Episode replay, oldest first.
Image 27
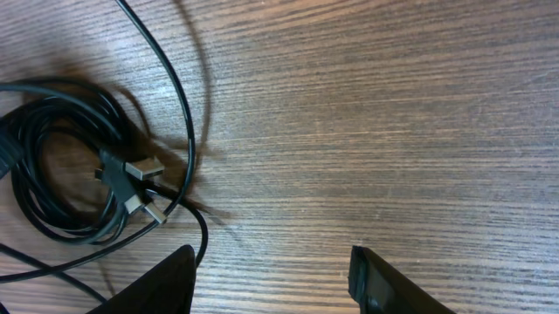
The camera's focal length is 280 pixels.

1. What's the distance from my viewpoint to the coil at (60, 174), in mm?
Around 190 mm.
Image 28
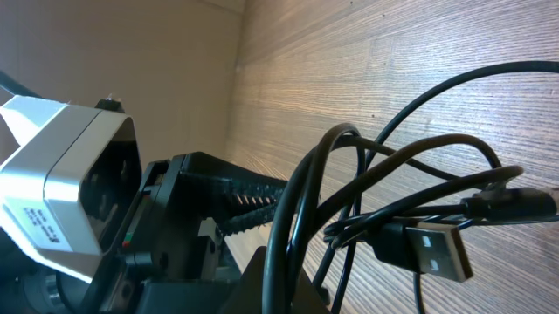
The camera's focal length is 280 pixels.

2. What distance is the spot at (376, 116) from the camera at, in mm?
Around 329 mm.
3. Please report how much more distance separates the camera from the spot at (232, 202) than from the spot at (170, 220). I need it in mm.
Around 23 mm.
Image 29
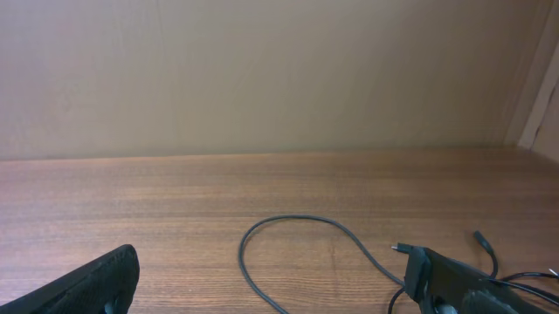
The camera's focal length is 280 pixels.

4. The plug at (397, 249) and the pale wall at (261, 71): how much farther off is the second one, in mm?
Around 225 mm.
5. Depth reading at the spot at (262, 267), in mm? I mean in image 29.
Around 338 mm.
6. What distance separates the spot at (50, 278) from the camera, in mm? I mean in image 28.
Around 136 mm.
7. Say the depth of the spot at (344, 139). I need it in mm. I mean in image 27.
Around 135 mm.
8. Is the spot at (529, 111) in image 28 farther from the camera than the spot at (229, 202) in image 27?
Yes.
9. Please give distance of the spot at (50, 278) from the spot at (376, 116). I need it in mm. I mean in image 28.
Around 314 mm.
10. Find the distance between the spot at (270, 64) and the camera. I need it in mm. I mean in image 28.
Around 638 mm.
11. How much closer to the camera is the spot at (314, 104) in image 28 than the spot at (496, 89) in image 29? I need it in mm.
143 mm.
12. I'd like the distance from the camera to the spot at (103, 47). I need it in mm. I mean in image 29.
Around 555 mm.
